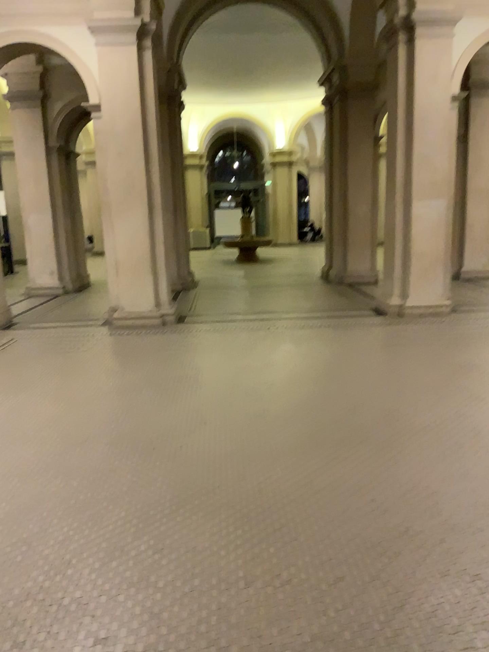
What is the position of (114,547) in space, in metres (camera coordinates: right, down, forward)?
(-0.63, 1.12, 2.64)

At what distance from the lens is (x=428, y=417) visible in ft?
13.8

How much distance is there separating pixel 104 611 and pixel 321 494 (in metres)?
1.36

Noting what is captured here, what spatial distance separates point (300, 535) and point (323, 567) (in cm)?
27

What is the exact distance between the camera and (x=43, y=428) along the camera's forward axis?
421 centimetres

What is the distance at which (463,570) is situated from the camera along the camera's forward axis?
2.41 metres

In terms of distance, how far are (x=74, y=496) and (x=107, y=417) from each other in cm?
125

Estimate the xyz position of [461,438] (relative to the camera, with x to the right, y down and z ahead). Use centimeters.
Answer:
(154, 84, 382)

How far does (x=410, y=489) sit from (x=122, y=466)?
1.80m

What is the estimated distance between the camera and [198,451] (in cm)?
373

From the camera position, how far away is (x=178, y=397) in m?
4.78

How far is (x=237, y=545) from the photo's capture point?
8.65 feet

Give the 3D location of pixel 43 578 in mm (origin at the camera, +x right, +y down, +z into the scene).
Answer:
(-902, 1168, 2434)

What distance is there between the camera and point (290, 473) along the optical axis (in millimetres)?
3363

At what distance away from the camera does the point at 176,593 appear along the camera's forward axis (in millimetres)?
2311

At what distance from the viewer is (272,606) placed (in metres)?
2.22
